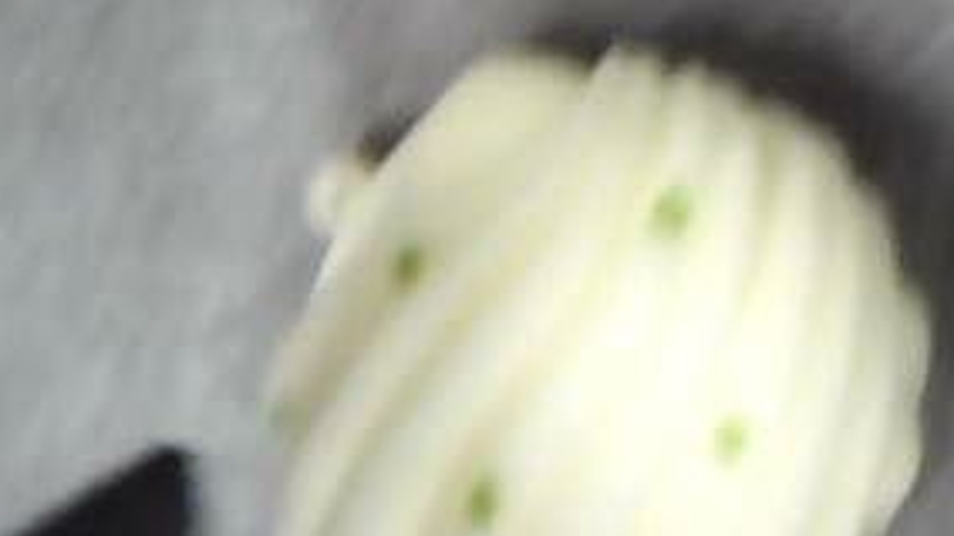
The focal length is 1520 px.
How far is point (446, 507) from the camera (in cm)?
11.2
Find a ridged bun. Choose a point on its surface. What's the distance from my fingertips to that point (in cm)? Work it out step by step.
Where the fingertips would meet: pixel (619, 491), depth ≈ 12.3 cm
Ridged bun: pixel (598, 406), depth ≈ 10.9 cm
Ahead = object depth - fingertip depth = 10.9 - 12.3 = -1.4 cm
Right of the fingertips ≈ -0.2 cm
Down from the fingertips ≈ -0.9 cm
Straight-line distance = sqrt(ahead^2 + right^2 + down^2) = sqrt((-1.4)^2 + (-0.2)^2 + (-0.9)^2) = 1.7 cm
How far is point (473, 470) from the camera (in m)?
0.111
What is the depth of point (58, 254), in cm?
14.5
